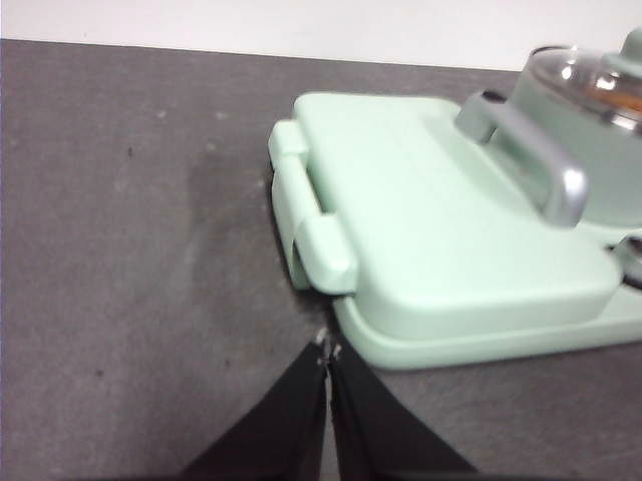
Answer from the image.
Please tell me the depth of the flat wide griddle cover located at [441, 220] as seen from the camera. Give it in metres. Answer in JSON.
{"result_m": 0.286}

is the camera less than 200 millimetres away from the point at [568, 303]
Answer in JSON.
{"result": false}

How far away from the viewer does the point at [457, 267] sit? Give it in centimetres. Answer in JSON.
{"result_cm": 25.6}

